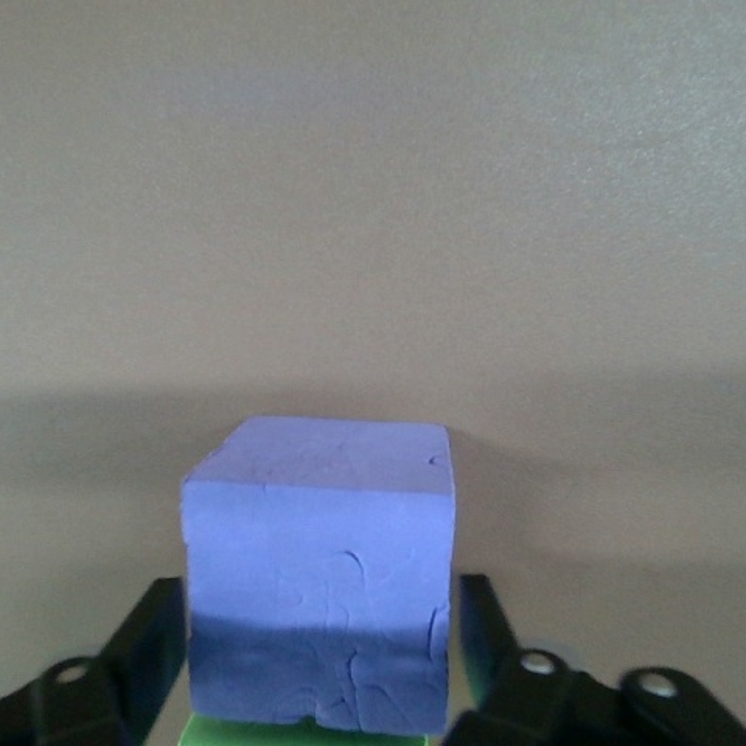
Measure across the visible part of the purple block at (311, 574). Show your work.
Real size ≈ 5.8 cm
Edge pixels: (187, 569), (450, 581)
Size in pixels = √((450 - 187)² + (581 - 569)²) = 263 px
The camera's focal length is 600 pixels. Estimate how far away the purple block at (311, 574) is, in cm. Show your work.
Depth = focal length × real size / size in pixels = 600 × 5.8 / 263 = 13.2 cm
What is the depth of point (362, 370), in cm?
17.4
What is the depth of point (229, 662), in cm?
13.5
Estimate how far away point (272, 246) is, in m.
0.170
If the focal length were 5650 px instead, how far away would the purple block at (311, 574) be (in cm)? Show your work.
Depth = focal length × real size / size in pixels = 5650 × 5.8 / 263 = 124.6 cm
